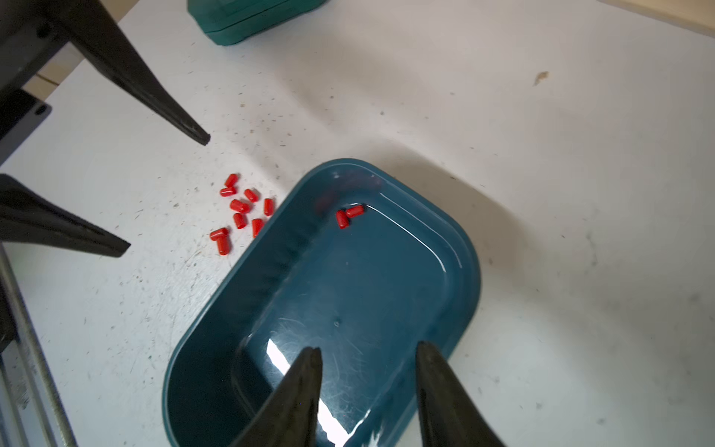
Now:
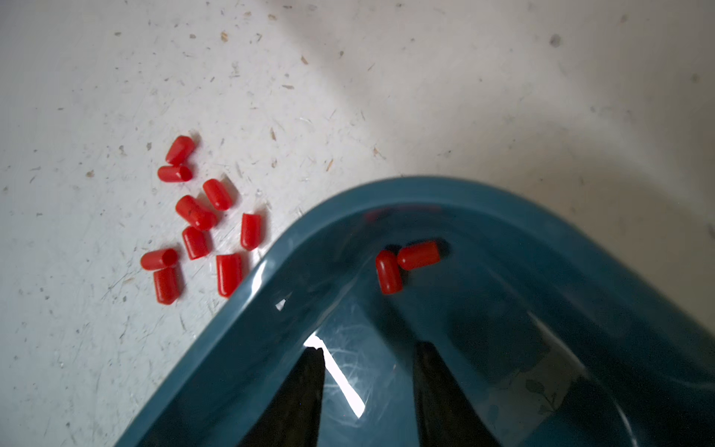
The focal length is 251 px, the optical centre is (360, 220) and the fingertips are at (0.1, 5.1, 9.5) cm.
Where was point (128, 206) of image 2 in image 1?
[199, 215]
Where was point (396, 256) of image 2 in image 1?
[345, 211]
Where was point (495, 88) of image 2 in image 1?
[368, 131]
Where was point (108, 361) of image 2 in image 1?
[182, 304]
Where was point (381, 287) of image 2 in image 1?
[339, 225]
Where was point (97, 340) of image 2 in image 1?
[175, 294]
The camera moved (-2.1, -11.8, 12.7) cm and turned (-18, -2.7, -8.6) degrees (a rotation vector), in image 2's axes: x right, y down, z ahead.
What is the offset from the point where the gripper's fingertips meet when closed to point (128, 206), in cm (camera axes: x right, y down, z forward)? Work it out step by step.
Match in image 1: (199, 215)
Lens distortion: small
Without the rotation = (199, 215) rotated by (18, 2.7, 8.6) degrees = (213, 109)
Disparity in y = 109 − 206 = -97 px
Pixels from centre = 109 − 220 = -111 px
Depth = (focal length × move down − pixels from centre × move ahead) ÷ disparity = (251 × (-11.8) − (-111) × 12.7) ÷ (-97) = (-2961.8 − (-1409.7)) ÷ (-97) = -1552.1 ÷ (-97) = 16.0 cm
Right of the camera = (x − centre x) × depth ÷ focal length = (128 − 360) × 16.0 ÷ 251 = -14.8 cm
Down from the camera = (y − centre y) × depth ÷ focal length = (206 − 220) × 16.0 ÷ 251 = -0.9 cm
From the fingertips = (right, down, depth) − fingertips = (-14.8, -0.9, 16.0) − (0.1, 5.1, 9.5) = (-14.9, -6.0, 6.5) cm
Is that point where the fingertips would close? no
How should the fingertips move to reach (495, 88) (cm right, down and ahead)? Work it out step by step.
Match in image 1: (368, 131)
Lens distortion: small
Without the rotation = (368, 131) rotated by (18, 2.7, 8.6) degrees = (405, 31)
Disparity in x = 405 − 495 = -90 px
Pixels from centre = 405 − 360 = 45 px
Depth = (focal length × move right − pixels from centre × move ahead) ÷ disparity = (251 × (-2.1) − 45 × 12.7) ÷ (-90) = (-527.1 − 571.5) ÷ (-90) = -1098.6 ÷ (-90) = 12.2 cm
Right of the camera ≈ 6.6 cm
Down from the camera ≈ -6.0 cm
From the fingertips = (right, down, depth) − fingertips = (6.6, -6.0, 12.2) − (0.1, 5.1, 9.5) = (6.5, -11.1, 2.7) cm
Is that point where the fingertips would close? no
